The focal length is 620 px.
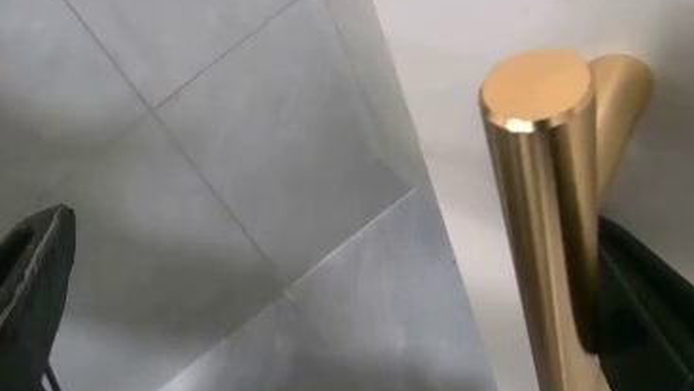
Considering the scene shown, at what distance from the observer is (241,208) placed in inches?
29.59

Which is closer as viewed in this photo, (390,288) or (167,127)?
(167,127)

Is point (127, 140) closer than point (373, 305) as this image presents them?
Yes

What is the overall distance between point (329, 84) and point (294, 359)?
15.33 inches

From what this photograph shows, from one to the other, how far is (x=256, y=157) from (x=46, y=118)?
237 mm

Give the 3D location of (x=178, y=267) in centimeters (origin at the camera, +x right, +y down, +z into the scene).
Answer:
(-21.2, 9.0, 75.7)

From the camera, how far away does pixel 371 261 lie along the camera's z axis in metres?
0.906

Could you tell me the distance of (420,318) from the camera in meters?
0.830

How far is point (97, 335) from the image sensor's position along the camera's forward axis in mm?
756

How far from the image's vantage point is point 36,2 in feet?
1.654

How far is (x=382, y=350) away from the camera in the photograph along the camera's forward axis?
821 millimetres

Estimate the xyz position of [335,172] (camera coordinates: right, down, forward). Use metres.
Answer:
(-0.017, -0.028, 0.790)

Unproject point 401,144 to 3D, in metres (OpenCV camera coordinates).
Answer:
(0.066, -0.064, 0.807)

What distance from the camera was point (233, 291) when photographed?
0.827 m

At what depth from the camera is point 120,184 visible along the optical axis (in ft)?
2.126

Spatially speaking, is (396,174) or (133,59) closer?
(133,59)

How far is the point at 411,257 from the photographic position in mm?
889

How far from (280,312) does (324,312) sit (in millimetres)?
64

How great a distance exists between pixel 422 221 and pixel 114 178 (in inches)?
17.68

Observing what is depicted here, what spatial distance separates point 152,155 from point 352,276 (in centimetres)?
37.1

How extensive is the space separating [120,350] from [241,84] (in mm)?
403
